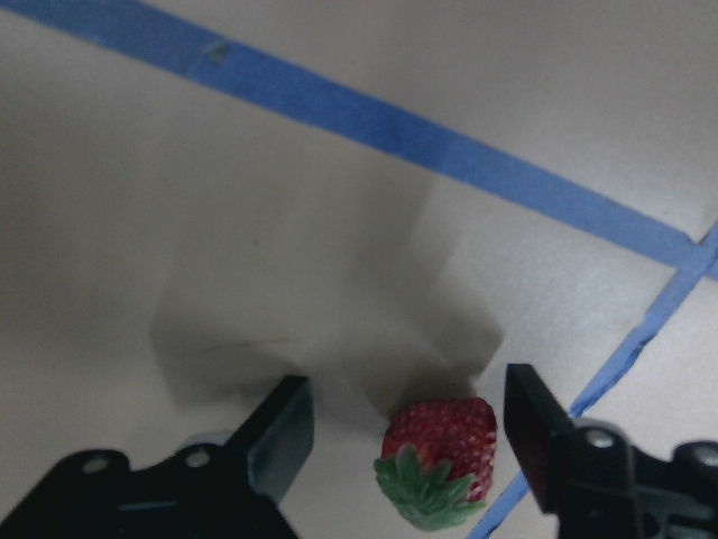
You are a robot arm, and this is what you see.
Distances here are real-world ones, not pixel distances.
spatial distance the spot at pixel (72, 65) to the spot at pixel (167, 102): 0.7 inches.
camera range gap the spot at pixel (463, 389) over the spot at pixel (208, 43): 2.4 inches.
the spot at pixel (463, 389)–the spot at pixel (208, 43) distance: 4.5 inches.
